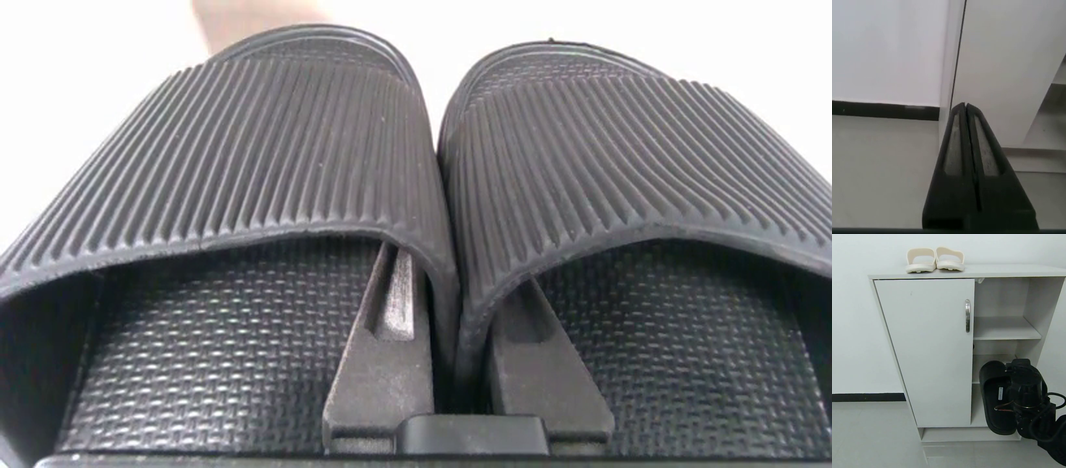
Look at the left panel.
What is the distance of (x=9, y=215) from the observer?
251mm

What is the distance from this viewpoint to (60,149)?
0.745 feet
